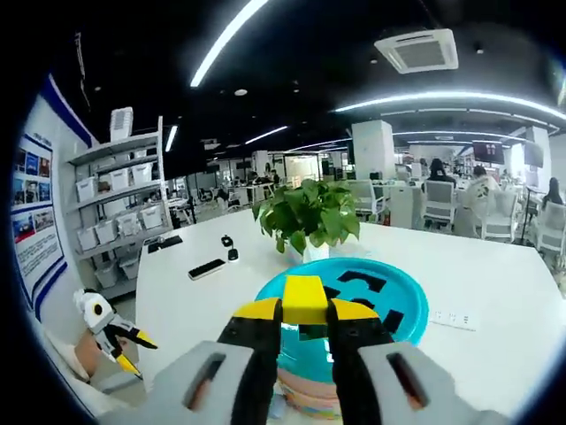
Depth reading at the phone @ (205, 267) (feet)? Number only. 2.2
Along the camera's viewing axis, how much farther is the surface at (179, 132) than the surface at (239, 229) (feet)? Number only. 7.6
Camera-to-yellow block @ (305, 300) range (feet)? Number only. 0.4
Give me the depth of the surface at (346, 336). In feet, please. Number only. 0.2
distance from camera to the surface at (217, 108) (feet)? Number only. 10.0
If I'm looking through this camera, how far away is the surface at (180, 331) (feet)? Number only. 1.1
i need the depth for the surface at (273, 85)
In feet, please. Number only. 8.4
